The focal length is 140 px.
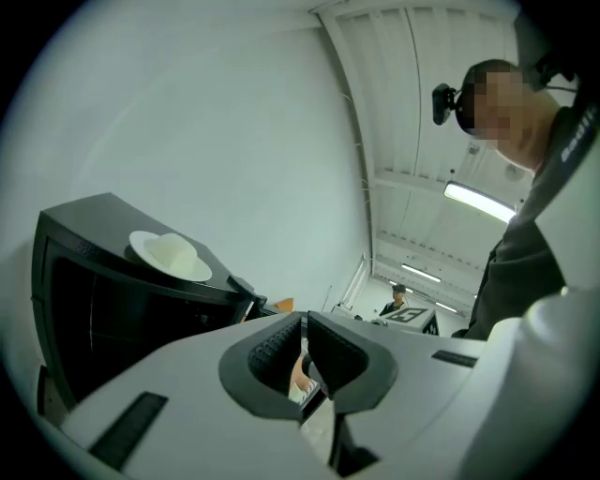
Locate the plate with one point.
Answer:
(142,244)

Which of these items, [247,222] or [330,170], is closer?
[247,222]

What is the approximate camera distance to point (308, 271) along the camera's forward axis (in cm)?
153.3

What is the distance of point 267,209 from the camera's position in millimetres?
862

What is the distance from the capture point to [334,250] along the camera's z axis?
1899mm

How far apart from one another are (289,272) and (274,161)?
0.900 m

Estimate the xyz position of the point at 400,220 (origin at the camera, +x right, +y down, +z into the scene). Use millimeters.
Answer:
(1960, -406, 2454)

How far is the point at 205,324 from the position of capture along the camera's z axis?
25.9 centimetres

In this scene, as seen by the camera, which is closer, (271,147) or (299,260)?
(271,147)

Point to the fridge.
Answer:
[94,308]

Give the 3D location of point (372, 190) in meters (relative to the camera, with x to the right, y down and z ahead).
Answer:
(1.093, -0.778, 1.978)

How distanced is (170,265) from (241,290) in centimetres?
14.7

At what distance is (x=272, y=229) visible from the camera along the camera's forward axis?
0.944m

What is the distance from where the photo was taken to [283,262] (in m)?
1.147

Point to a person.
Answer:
[397,298]

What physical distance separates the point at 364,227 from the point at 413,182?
137.4cm

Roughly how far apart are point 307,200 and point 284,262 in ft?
1.797

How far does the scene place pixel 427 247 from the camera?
253.3cm

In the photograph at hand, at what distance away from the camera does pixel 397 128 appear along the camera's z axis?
44.11 inches

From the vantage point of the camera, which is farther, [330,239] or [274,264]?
[330,239]
